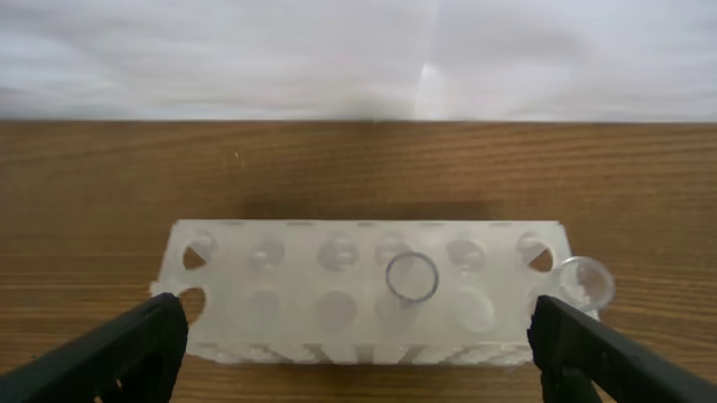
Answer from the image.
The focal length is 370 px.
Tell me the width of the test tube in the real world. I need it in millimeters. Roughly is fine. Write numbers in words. Nineteen millimetres
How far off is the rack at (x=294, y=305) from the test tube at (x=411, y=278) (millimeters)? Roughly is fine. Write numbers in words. Fifty-two millimetres
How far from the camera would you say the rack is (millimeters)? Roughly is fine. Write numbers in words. One hundred fifty-five millimetres
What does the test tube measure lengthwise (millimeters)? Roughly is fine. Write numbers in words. Thirty-three millimetres
